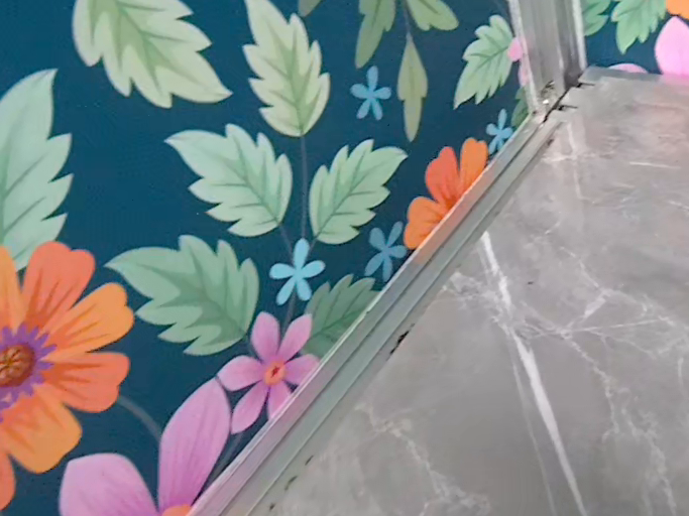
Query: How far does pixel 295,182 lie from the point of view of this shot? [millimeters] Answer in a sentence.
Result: Relative to the camera, pixel 295,182 sits at a depth of 372 millimeters.
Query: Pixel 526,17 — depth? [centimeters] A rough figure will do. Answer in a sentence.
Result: From the lens, pixel 526,17 is about 47 centimeters away.
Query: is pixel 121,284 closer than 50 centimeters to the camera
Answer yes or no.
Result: Yes.
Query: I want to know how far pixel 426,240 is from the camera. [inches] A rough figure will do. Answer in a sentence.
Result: Relative to the camera, pixel 426,240 sits at a depth of 18 inches.
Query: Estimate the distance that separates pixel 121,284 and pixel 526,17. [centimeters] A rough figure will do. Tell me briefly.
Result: Straight-line distance, pixel 121,284 to pixel 526,17: 31 centimeters.
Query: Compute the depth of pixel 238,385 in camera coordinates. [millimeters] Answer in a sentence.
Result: From the viewpoint of this photo, pixel 238,385 is 379 millimeters away.
